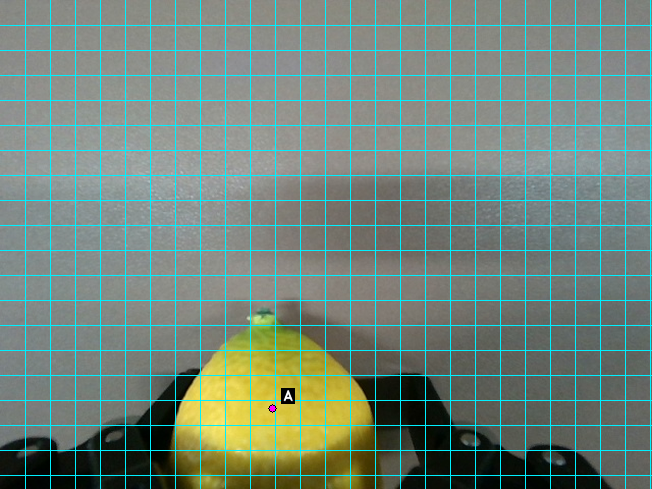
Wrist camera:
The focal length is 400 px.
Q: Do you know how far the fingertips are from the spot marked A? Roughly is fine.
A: ~0.07 meters
